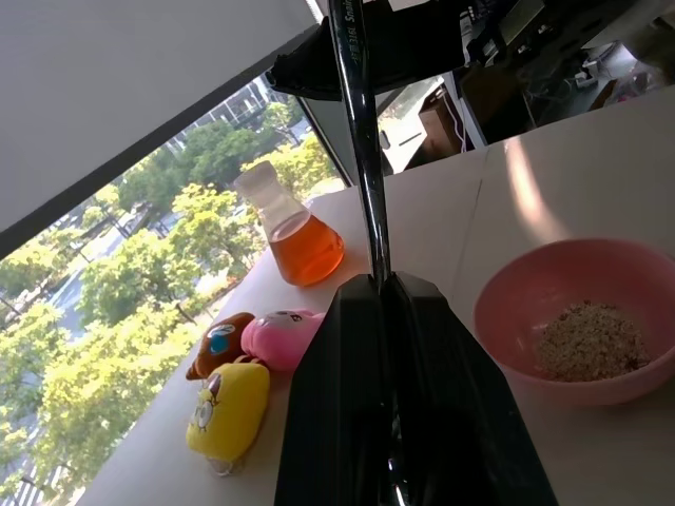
Operator: the depth at the orange-liquid flask at x=292, y=226? (in centimeters) Number only.
Robot: 52.3
Operator: Identify whichever of the surface at x=452, y=324 and the surface at x=46, y=187 lies farther from the camera.
Robot: surface at x=46, y=187
Operator: What depth does the camera see the surface at x=542, y=364 at? (in centimeters) Number only.
Robot: 28.1
